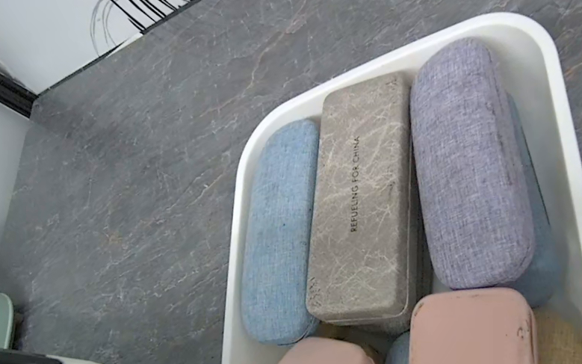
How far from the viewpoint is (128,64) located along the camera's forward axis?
30.54 inches

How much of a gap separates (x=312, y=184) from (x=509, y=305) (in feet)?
0.53

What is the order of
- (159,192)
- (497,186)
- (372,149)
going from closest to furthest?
(497,186) → (372,149) → (159,192)

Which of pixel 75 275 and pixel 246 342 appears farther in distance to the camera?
pixel 75 275

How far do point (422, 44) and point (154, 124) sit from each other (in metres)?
0.40

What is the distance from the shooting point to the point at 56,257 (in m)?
0.69

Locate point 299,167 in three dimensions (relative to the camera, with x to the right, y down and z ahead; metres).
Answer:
(0.008, -0.008, 0.377)

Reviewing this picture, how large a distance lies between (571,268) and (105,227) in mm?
538

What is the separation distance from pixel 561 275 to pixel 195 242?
14.48 inches

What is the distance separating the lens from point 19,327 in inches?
26.78

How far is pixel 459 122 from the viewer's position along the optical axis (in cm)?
30.4

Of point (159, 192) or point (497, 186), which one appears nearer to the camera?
point (497, 186)

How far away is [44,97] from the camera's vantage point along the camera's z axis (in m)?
0.90

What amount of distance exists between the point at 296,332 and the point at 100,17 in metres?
0.65

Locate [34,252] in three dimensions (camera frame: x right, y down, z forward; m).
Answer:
(-0.335, 0.096, 0.729)

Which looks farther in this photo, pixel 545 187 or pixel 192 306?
pixel 192 306

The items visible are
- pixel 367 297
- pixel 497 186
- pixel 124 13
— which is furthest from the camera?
pixel 124 13

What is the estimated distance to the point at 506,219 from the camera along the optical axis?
0.858 feet

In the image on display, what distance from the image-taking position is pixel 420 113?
0.33 m

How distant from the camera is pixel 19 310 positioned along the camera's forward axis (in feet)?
2.28

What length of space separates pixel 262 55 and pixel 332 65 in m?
0.10

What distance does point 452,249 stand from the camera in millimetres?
280

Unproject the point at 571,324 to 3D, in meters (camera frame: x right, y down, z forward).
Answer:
(0.165, 0.077, 0.265)
